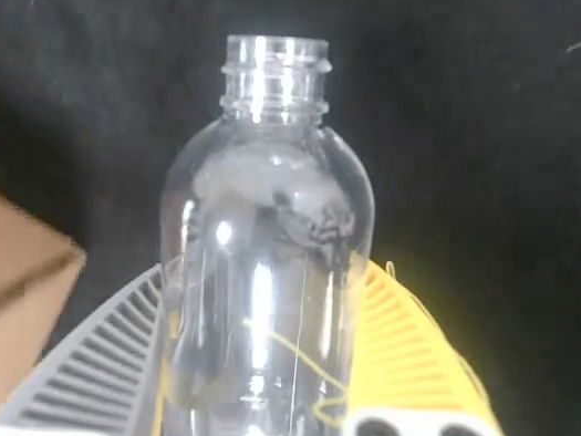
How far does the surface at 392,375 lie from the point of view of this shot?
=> roughly 9.5 cm
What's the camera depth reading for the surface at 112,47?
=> roughly 13.5 cm
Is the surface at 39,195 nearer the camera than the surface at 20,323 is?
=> no
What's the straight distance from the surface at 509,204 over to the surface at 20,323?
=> roughly 12.9 cm
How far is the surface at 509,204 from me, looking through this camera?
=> roughly 13.6 cm
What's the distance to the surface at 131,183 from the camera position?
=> roughly 14.3 cm
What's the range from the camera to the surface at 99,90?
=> roughly 13.8 cm
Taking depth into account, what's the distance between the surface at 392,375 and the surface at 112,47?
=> roughly 10.9 cm
